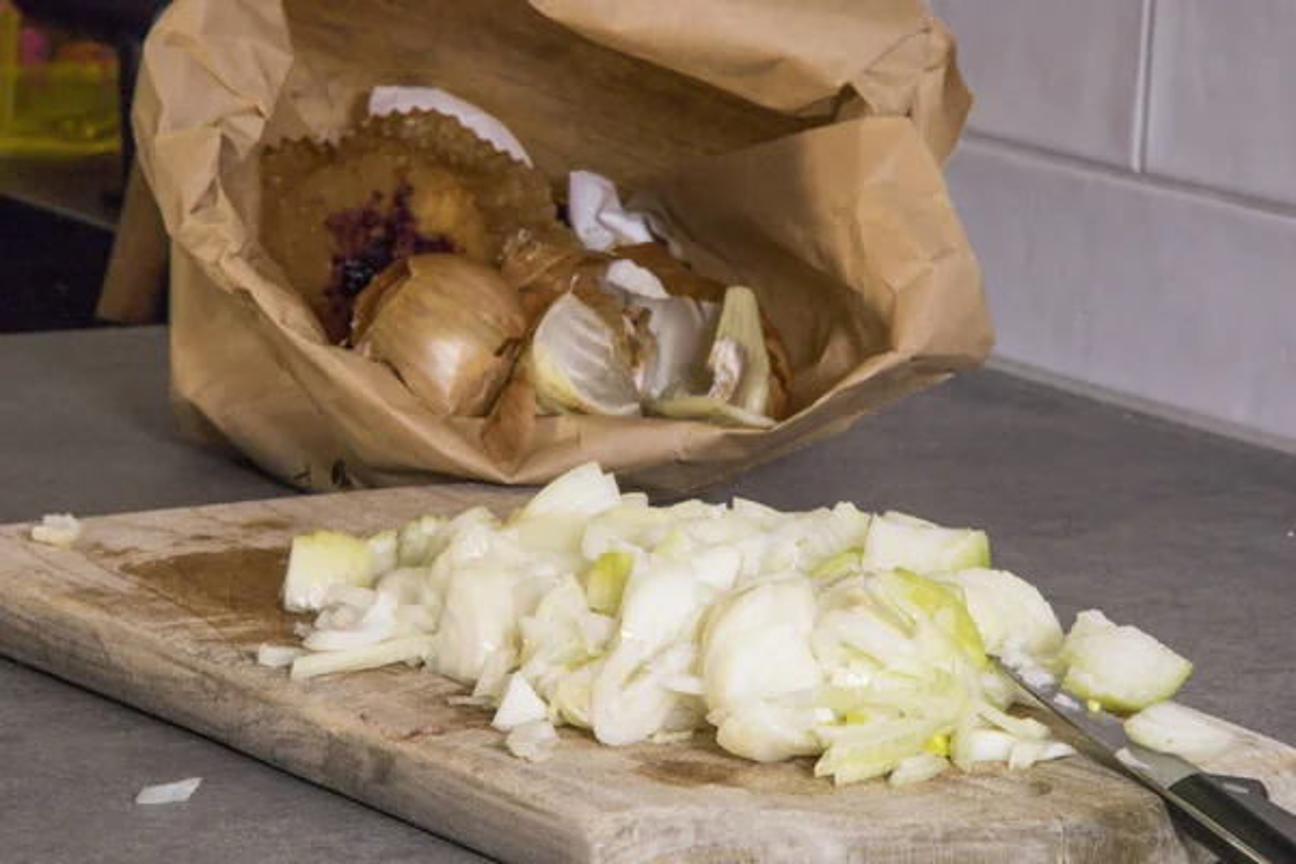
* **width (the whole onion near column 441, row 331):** 6.4cm
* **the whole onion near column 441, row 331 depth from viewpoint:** 129.8cm
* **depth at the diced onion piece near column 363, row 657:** 108.0cm
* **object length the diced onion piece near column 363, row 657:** 4.7cm
